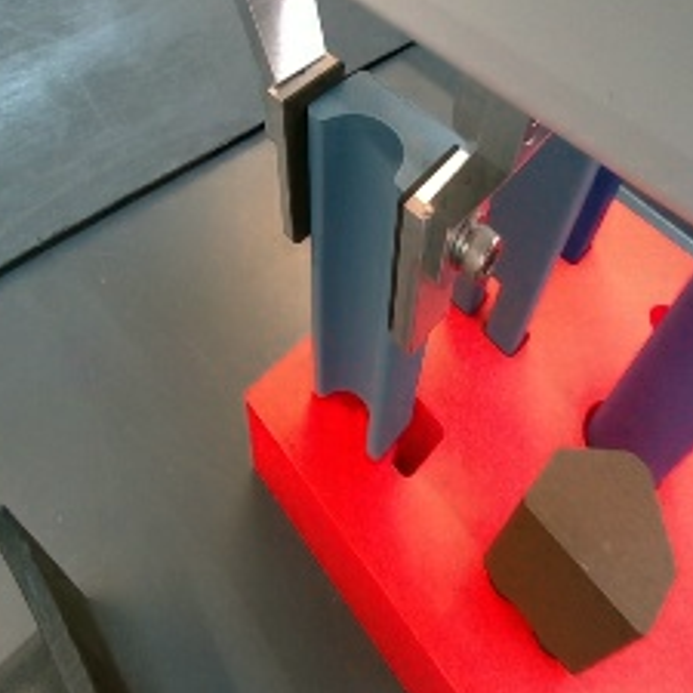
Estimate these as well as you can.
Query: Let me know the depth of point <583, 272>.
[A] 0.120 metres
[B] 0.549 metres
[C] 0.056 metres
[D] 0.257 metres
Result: [D]
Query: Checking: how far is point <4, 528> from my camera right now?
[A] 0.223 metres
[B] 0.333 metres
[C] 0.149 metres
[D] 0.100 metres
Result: [C]
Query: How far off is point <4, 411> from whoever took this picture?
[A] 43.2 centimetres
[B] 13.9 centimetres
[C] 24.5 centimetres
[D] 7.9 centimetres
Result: [C]
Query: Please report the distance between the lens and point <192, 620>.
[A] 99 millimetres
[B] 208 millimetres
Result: [B]
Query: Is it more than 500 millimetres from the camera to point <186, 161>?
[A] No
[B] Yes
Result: [A]
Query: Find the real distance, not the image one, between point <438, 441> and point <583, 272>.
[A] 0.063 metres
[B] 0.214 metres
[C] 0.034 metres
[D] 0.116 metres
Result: [D]
